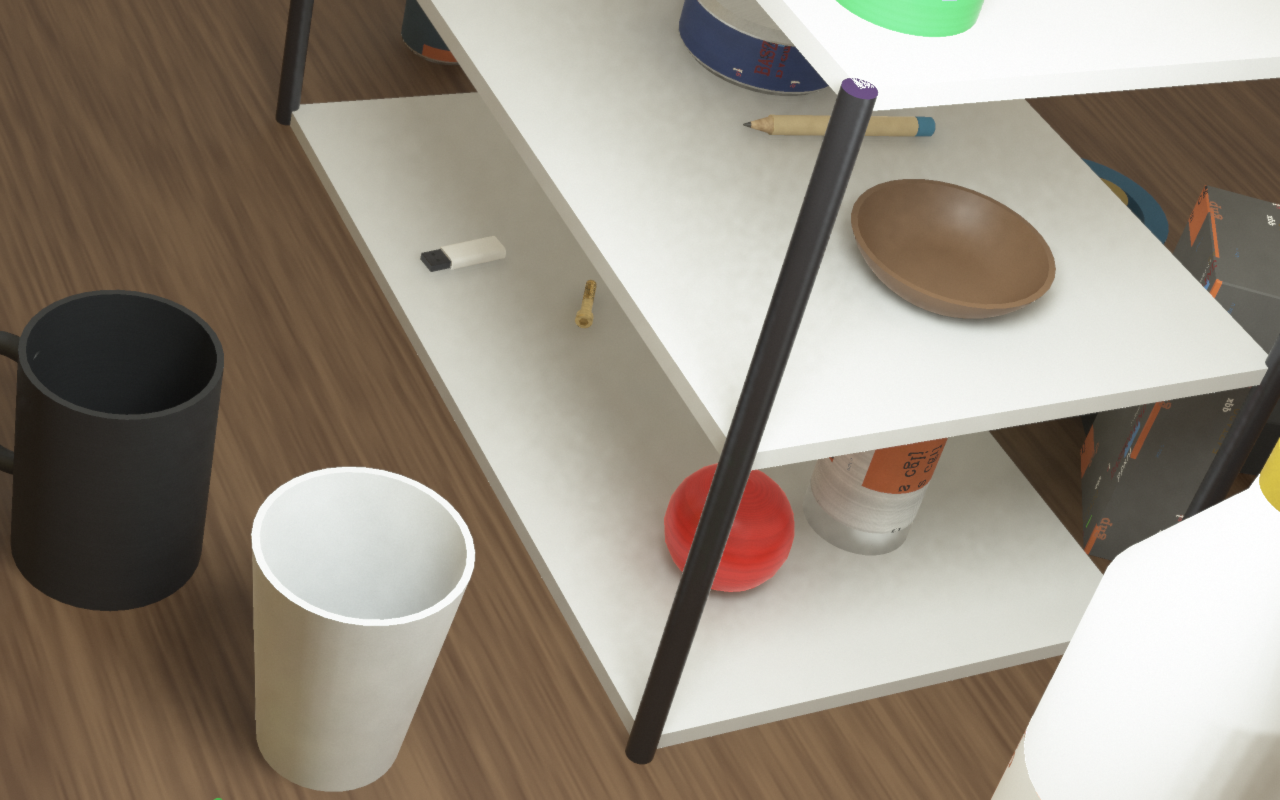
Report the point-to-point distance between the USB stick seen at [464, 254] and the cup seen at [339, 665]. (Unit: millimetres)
377 mm
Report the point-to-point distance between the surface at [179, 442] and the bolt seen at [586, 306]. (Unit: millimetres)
309 mm
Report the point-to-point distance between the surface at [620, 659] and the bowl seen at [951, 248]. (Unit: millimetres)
235 mm
